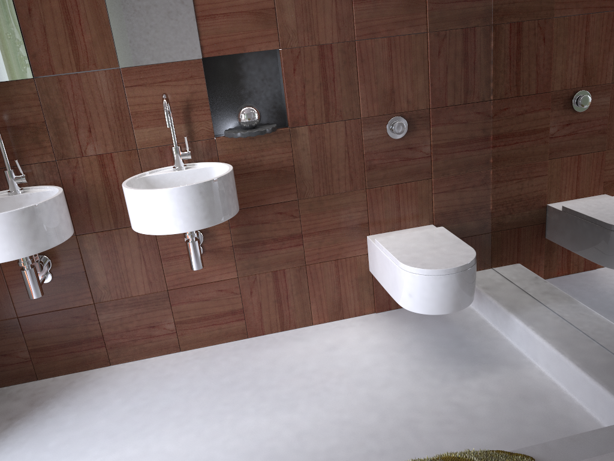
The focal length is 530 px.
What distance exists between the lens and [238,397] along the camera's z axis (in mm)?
2104

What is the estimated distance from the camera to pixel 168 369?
2347 mm

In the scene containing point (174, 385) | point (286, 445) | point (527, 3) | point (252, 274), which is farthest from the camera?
point (252, 274)

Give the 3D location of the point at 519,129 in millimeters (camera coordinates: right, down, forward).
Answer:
(888, -420, 2222)

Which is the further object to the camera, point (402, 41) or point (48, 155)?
point (402, 41)

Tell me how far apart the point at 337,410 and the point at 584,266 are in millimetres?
1055

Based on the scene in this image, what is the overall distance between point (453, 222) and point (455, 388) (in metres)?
0.84

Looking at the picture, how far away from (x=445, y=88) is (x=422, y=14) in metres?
0.33

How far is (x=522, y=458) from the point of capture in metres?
1.05

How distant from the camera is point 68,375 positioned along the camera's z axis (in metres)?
2.39

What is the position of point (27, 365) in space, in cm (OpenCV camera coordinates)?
(-123, 59, 234)

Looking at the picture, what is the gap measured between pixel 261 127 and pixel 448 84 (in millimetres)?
846

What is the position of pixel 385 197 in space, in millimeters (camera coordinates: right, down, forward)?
(362, -150, 2440)

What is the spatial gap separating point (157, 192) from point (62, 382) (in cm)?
110

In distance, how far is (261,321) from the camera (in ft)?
8.23

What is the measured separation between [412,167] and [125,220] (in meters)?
1.28

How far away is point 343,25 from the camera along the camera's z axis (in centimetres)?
217

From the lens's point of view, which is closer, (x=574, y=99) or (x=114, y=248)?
(x=574, y=99)

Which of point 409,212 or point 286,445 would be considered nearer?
point 286,445

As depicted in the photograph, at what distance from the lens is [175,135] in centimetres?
212

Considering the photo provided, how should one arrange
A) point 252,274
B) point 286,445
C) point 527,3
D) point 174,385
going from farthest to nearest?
point 252,274 → point 174,385 → point 527,3 → point 286,445

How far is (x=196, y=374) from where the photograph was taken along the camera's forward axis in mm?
2283

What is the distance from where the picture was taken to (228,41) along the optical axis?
6.91 ft
